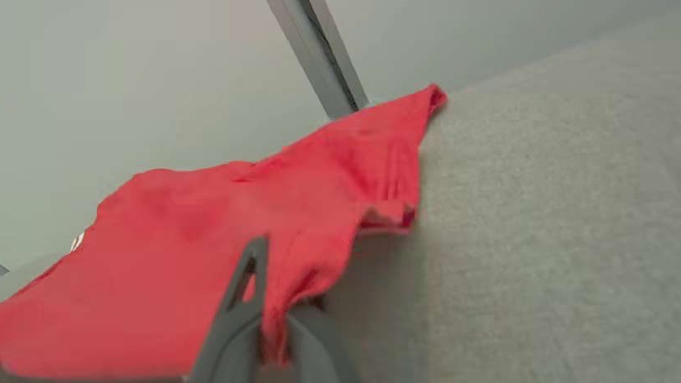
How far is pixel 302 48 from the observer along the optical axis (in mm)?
570

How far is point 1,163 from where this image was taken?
2.307ft

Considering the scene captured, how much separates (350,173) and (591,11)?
45.2cm

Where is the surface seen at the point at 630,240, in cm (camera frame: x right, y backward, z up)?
(10.7, -16.3, -1.8)

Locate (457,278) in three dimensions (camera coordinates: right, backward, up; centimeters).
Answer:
(4.9, -17.7, -3.7)

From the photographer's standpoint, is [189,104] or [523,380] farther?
[189,104]

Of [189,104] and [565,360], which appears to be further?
[189,104]

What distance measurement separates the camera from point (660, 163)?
0.608ft

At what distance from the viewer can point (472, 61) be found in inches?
22.62

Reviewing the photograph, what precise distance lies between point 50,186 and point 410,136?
77.5 centimetres

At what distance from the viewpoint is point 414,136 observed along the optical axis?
27.6cm

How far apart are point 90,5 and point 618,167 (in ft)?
2.048

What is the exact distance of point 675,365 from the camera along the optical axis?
126mm

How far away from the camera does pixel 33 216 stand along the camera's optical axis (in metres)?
0.791

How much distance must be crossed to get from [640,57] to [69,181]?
2.761 feet

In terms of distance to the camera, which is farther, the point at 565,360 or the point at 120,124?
the point at 120,124

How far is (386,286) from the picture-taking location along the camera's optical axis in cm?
18.7

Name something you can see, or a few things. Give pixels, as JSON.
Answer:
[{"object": "cloth", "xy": [182, 283]}]
